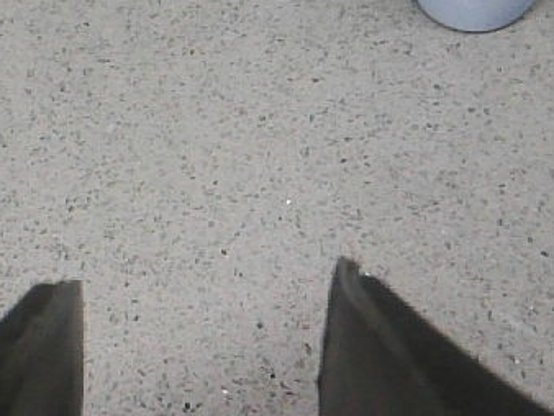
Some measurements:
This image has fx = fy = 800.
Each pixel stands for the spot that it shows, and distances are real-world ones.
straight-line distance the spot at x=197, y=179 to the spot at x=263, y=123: 1.6 inches
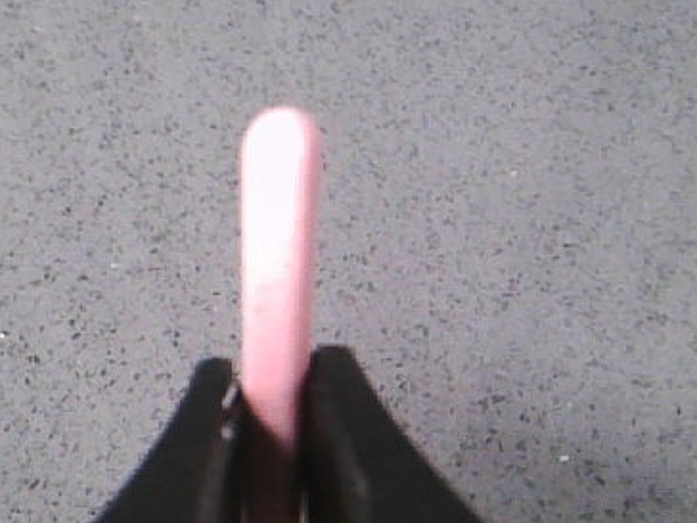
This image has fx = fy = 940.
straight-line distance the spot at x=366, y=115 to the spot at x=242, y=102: 1.9 inches
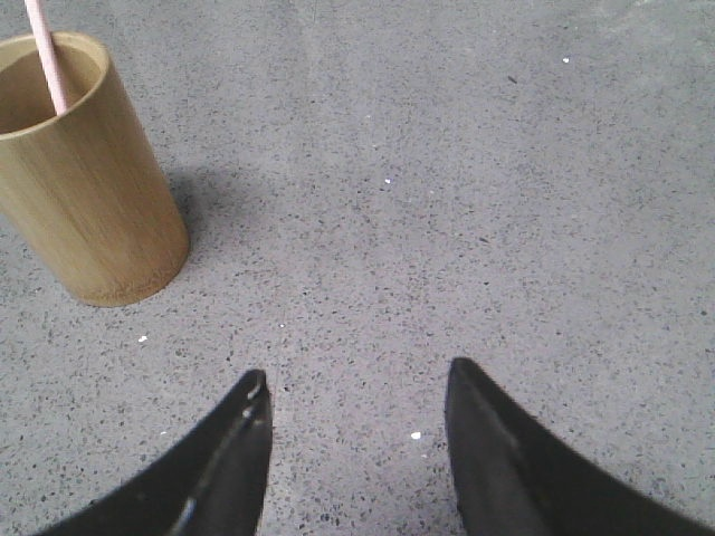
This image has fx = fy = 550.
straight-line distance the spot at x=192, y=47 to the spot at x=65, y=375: 12.7 inches
